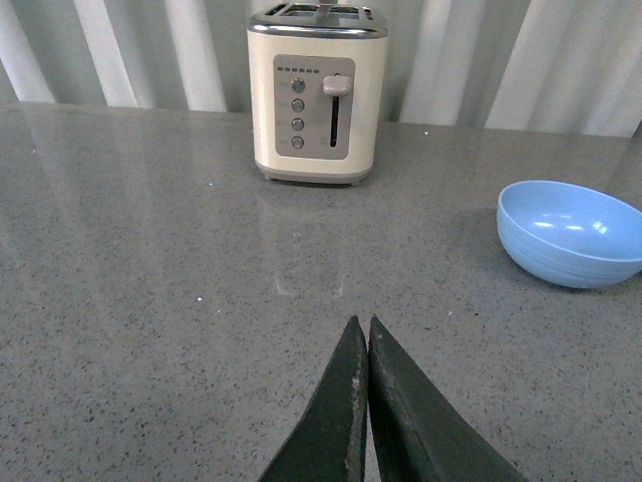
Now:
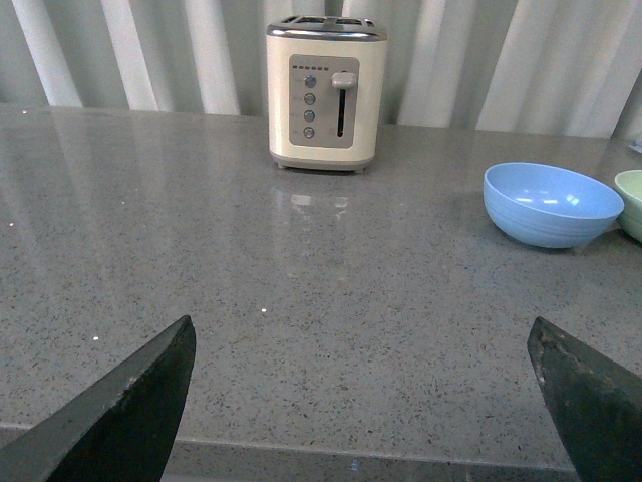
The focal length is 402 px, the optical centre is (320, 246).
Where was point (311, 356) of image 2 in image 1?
hidden
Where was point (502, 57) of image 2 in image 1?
[515, 49]
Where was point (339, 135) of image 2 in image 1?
[332, 145]
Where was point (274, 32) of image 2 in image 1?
[256, 27]
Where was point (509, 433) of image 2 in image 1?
out of view
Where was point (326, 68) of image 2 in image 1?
[316, 70]
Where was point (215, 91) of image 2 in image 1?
[199, 86]
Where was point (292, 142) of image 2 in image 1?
[279, 152]
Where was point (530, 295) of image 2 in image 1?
[552, 353]
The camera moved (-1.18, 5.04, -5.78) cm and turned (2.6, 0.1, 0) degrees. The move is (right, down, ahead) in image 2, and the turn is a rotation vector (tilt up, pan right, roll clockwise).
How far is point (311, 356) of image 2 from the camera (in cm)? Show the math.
In image 1: hidden, so can't triangulate
Depth ≈ 28.3 cm
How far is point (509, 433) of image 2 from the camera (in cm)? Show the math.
In image 1: out of view, so can't triangulate
Depth ≈ 23.8 cm
